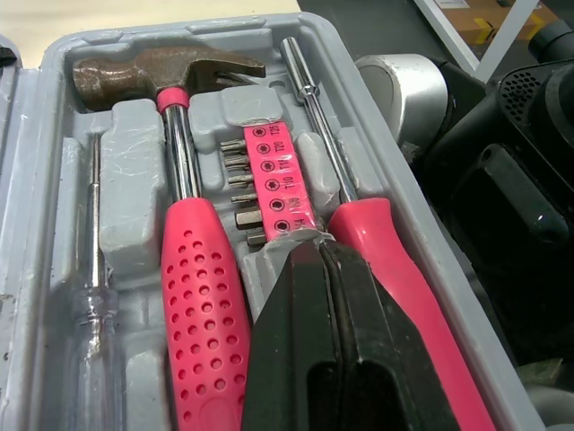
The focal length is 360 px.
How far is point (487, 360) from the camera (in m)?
0.089
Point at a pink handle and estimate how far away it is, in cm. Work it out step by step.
Location: (206, 318)
Endpoints: (166, 319), (245, 311)
Size in the image = sqrt((245 - 166)^2 + (319 - 311)^2) = 79 px
True size ≈ 2.1 cm
Depth = focal length * true size / size in the image = 360 * 2.1 / 79 = 9.6 cm
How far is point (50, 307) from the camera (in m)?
0.092
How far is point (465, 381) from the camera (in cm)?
8.4
